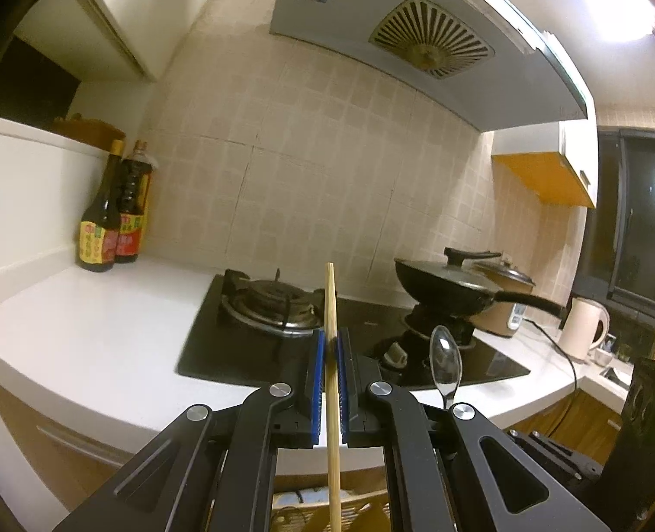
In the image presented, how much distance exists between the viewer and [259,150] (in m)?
0.663

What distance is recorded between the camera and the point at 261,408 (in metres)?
0.068

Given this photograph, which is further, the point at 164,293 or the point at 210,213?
the point at 210,213

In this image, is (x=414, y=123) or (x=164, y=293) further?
(x=414, y=123)

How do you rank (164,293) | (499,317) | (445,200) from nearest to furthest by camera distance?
(164,293)
(499,317)
(445,200)

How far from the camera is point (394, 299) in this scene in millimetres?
882

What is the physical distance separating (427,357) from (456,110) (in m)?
0.871

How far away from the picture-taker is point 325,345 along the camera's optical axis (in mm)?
113

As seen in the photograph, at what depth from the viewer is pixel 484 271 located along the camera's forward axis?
808mm

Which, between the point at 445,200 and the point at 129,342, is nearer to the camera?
the point at 129,342

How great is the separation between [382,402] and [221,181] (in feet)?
2.323

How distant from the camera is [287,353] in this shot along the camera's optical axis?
0.357 m

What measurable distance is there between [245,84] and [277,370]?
0.731 metres

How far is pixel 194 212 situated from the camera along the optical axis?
649mm

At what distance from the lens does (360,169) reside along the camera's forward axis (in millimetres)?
755

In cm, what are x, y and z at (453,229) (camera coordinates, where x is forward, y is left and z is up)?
(89.8, -46.1, 13.6)

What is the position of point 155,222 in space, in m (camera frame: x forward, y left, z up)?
(0.618, 0.475, 0.122)

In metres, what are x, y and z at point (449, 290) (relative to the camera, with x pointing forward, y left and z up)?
(0.515, -0.255, -0.050)

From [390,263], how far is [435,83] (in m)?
0.647

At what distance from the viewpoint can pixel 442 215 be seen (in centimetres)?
87.2

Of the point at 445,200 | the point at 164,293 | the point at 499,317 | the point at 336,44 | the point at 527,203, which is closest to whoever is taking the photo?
the point at 164,293

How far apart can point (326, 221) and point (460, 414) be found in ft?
2.371

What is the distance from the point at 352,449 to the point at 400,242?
715 millimetres
